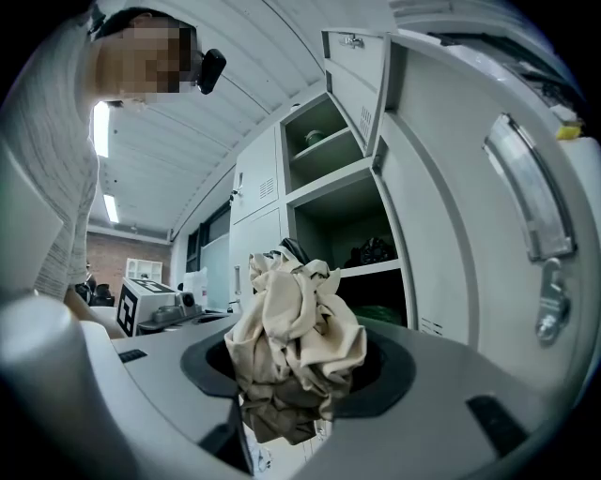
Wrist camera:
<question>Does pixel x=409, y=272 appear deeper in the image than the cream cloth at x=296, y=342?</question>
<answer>Yes.</answer>
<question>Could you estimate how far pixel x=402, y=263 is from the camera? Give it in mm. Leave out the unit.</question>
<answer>217</answer>
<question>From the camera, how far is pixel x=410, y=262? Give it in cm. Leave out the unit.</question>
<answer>20.7</answer>
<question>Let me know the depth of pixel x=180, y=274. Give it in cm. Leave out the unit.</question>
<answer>308.3</answer>
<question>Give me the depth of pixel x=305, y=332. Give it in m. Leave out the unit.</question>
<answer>0.075</answer>
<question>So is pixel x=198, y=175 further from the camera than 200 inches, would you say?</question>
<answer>No.</answer>
